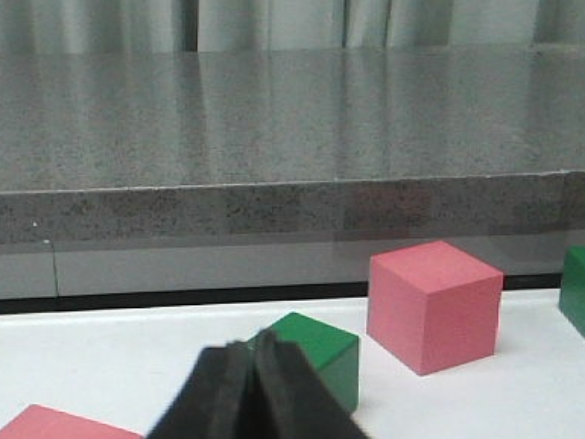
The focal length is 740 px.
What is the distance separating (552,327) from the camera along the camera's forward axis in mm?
535

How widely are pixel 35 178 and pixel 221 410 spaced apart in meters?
0.480

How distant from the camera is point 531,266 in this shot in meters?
0.581

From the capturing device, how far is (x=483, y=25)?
3.948 ft

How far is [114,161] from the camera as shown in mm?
575

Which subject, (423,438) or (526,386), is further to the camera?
(526,386)

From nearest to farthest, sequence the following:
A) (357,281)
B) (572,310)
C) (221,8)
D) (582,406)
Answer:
1. (582,406)
2. (572,310)
3. (357,281)
4. (221,8)

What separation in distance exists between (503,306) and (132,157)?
0.306m

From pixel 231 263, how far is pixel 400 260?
0.133 metres

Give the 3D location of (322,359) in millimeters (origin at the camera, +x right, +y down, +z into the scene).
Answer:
(16, 75, 403)

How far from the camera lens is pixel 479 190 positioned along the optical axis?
21.44 inches

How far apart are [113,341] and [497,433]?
25.5 cm

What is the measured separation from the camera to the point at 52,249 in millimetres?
536

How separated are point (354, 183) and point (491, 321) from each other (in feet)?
0.431

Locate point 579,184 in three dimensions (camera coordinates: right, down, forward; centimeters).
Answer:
(20.6, -2.5, 55.2)

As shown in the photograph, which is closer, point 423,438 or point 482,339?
point 423,438

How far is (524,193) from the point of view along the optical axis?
0.550m

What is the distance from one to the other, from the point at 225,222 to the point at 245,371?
424mm

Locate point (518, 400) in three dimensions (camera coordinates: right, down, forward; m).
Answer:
(0.134, 0.108, 0.455)

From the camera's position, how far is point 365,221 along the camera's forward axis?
545 millimetres

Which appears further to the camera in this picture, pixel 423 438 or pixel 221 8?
pixel 221 8

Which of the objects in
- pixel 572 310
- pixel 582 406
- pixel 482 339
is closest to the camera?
pixel 582 406

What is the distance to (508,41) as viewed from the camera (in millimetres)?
1204
